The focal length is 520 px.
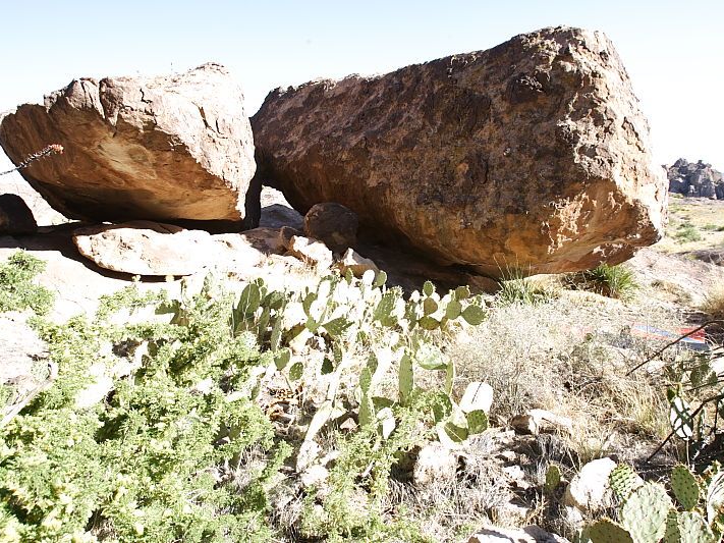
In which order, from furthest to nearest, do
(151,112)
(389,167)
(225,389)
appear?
(389,167)
(151,112)
(225,389)

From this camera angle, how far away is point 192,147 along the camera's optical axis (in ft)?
13.1

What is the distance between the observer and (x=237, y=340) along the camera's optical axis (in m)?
2.48

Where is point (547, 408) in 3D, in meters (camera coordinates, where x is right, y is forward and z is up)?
(1.05, 2.92, -0.77)

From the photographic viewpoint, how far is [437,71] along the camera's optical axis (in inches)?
202

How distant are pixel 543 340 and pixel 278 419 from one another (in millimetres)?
2084

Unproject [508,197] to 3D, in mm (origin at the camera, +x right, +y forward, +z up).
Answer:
(1301, 4567, 659)

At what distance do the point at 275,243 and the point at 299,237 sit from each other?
1.22ft

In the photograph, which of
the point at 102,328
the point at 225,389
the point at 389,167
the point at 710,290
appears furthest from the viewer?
the point at 710,290

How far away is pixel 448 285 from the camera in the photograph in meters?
5.72

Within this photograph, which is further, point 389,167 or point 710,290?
point 710,290

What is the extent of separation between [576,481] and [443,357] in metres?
0.87

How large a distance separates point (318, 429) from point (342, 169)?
12.2 feet

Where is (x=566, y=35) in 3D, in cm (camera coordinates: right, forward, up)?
(181, 455, 209)

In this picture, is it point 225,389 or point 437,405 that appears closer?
point 437,405

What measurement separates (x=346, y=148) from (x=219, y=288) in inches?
103

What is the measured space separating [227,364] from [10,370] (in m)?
1.02

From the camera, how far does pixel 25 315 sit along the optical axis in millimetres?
3210

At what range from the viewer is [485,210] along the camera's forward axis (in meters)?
4.68

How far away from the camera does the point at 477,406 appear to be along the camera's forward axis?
2570mm

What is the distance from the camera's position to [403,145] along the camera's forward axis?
204 inches

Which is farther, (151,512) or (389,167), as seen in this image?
(389,167)

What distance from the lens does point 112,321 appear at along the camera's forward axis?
2954 mm
